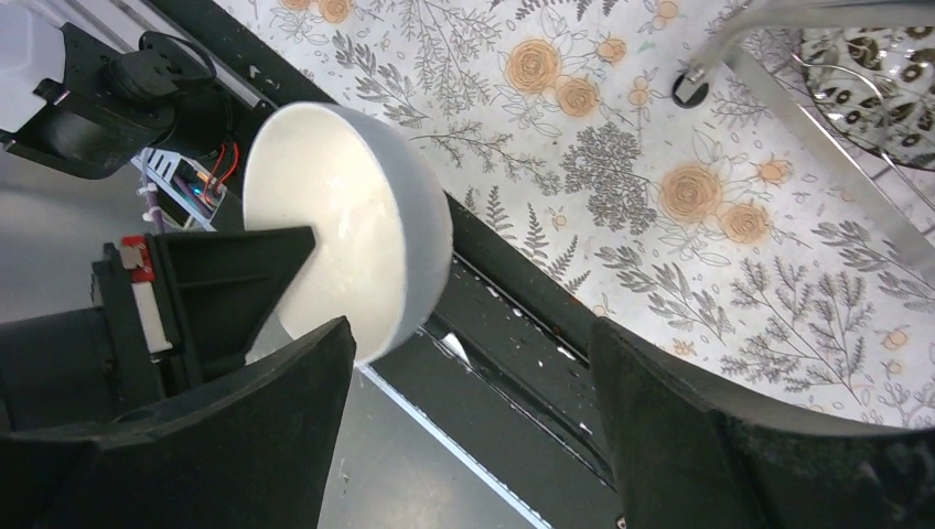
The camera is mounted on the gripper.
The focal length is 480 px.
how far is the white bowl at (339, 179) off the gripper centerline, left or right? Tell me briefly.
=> Close to 6.9 cm to the left.
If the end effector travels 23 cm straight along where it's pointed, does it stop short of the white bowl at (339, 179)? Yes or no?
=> no
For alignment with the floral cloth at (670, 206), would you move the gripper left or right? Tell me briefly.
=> right
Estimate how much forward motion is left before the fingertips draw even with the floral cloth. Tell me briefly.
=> That'd be 16.9 cm.
